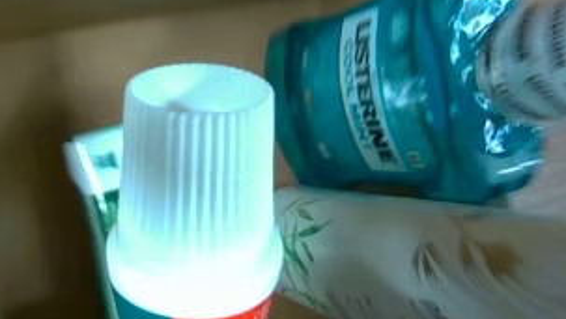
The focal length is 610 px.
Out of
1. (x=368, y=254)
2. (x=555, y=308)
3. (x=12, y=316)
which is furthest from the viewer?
(x=12, y=316)

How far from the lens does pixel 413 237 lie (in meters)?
0.170

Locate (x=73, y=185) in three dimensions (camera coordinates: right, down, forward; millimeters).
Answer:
(-93, 12, 260)

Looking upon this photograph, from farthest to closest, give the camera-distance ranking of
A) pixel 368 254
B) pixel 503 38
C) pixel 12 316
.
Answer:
1. pixel 12 316
2. pixel 368 254
3. pixel 503 38

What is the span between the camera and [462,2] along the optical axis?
0.180 m

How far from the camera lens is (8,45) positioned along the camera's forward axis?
0.248 m

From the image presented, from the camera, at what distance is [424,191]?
0.211 metres

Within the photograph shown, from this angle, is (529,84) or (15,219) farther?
(15,219)

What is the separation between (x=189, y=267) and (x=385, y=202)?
0.139 meters

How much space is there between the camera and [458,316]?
6.28 inches

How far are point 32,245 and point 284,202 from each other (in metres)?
0.111

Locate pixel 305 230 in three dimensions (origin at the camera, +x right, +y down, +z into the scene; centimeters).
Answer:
(0.7, 2.5, 21.8)

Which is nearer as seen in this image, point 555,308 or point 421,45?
point 555,308

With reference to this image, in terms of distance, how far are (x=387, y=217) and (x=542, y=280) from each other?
2.07 inches

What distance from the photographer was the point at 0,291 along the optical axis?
0.248 m

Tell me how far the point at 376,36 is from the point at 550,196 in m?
0.217

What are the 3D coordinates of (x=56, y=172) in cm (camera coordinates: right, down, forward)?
(-10.0, 0.6, 25.8)

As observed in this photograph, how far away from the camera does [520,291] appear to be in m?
0.144

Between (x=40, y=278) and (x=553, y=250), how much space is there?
20.4 cm

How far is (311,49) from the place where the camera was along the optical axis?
244mm

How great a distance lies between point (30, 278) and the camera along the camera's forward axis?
25.4 cm

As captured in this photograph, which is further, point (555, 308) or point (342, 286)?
point (342, 286)

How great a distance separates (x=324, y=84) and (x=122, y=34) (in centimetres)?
9.9
